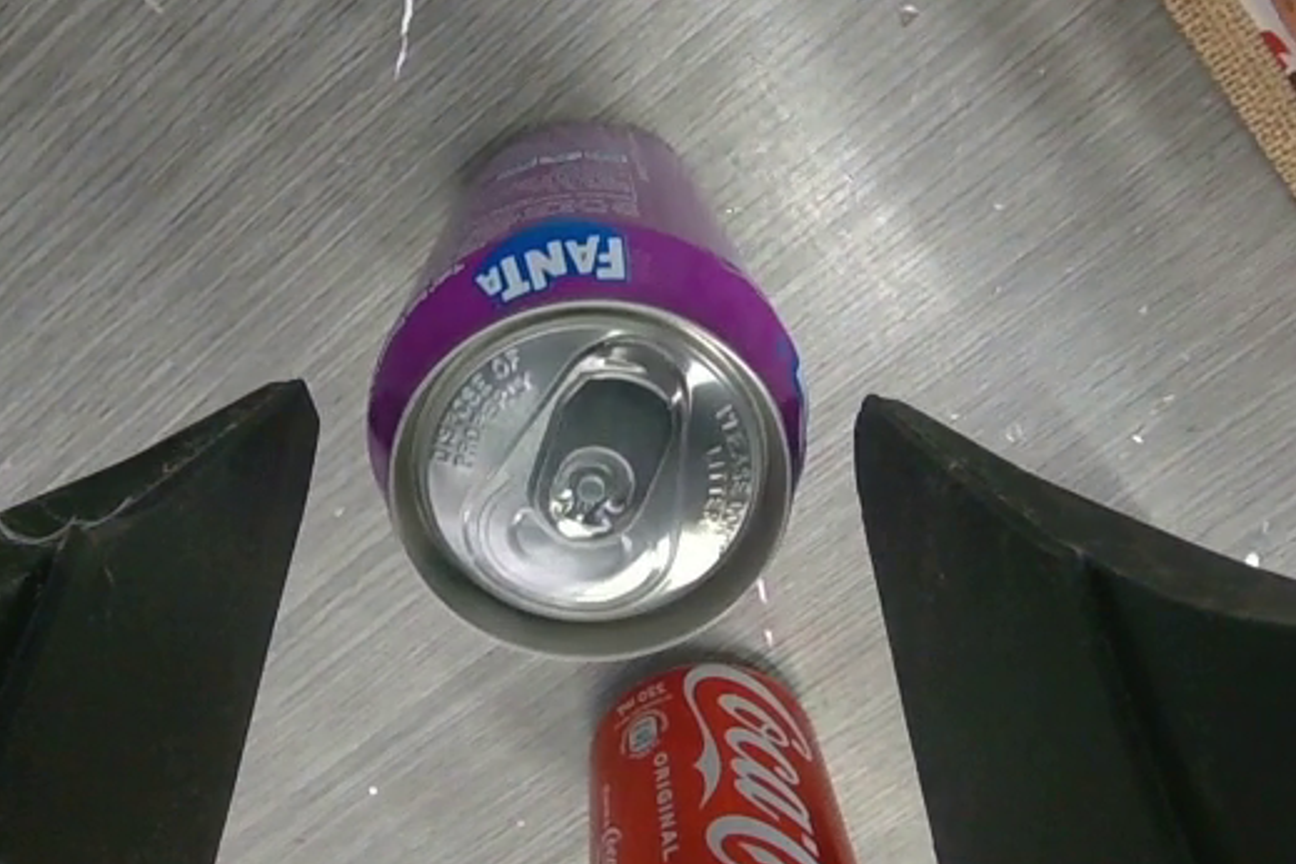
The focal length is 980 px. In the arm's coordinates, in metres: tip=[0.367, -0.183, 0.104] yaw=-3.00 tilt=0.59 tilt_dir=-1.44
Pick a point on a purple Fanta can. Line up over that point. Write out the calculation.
Purple Fanta can: pixel (588, 423)
Going straight down, the gripper lands at: (581, 409)
Error right in the picture ≈ 0.001 m
Error up in the picture ≈ 0.007 m
Picture right, in the arm's axes = (cos(yaw), sin(yaw)) = (cos(-3.00), sin(-3.00)) = (-0.990, -0.141)
Picture up, in the arm's axes = (-sin(yaw), cos(yaw)) = (0.141, -0.990)
Move = error right × picture right + error up × picture up = 0.001 × (-0.990, -0.141) + 0.007 × (0.141, -0.990) = (0.000, -0.007) m
New position = tip + move = (0.367, -0.183) + (0.000, -0.007) = (0.367, -0.190) m
Distance to move = √(0.000² + (-0.007)²) = 0.007 m
Lined up to begin with (within 0.02 m)? 0.007 < 0.02, so yes
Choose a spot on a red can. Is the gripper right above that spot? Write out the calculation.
Red can: pixel (710, 785)
Going straight down, the gripper lands at: (581, 409)
Error right in the picture ≈ 0.031 m
Error up in the picture ≈ -0.115 m
Picture right, in the arm's axes = (cos(yaw), sin(yaw)) = (cos(-3.00), sin(-3.00)) = (-0.990, -0.141)
Picture up, in the arm's axes = (-sin(yaw), cos(yaw)) = (0.141, -0.990)
Move = error right × picture right + error up × picture up = 0.031 × (-0.990, -0.141) + (-0.115) × (0.141, -0.990) = (-0.047, 0.109) m
New position = tip + move = (0.367, -0.183) + (-0.047, 0.109) = (0.320, -0.074) m
Distance to move = √((-0.047)² + 0.109²) = 0.119 m
Lined up (within 0.02 m)? 0.119 ≥ 0.02, so no
